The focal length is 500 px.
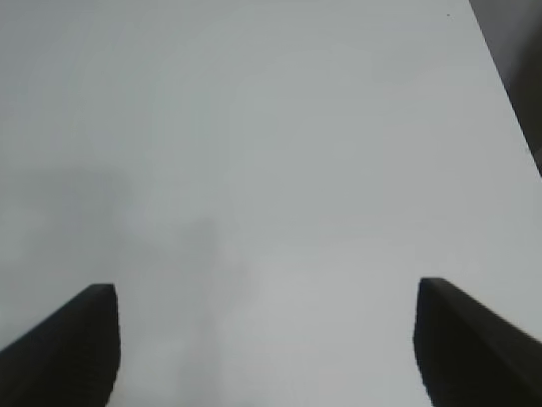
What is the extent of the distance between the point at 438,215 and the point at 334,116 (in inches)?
4.85

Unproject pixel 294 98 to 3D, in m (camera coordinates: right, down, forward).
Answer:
(0.021, -0.096, 0.456)

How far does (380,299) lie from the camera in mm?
109

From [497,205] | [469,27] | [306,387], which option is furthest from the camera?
[469,27]

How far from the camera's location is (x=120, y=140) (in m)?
0.44

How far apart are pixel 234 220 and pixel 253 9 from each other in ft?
0.81

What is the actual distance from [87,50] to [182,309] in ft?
0.95

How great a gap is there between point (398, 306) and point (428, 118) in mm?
371

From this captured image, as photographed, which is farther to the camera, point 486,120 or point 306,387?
point 486,120

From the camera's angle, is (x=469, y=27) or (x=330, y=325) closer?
(x=330, y=325)

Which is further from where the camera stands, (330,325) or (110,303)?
(330,325)

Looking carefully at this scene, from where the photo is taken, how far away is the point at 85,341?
0.09 m

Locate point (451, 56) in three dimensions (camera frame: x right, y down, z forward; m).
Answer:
(0.170, -0.139, 0.478)

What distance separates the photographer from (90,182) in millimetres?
415

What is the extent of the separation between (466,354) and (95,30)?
0.51 m

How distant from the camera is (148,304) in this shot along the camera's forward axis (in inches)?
4.06

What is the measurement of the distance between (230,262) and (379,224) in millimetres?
119

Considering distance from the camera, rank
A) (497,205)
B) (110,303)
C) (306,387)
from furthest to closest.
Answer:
1. (497,205)
2. (306,387)
3. (110,303)

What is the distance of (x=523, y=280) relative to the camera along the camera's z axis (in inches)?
14.64

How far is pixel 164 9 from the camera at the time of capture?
51.9 centimetres

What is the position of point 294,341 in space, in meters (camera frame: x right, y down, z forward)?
(0.016, 0.094, 0.350)

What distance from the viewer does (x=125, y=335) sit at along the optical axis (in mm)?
91

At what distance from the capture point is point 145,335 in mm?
102
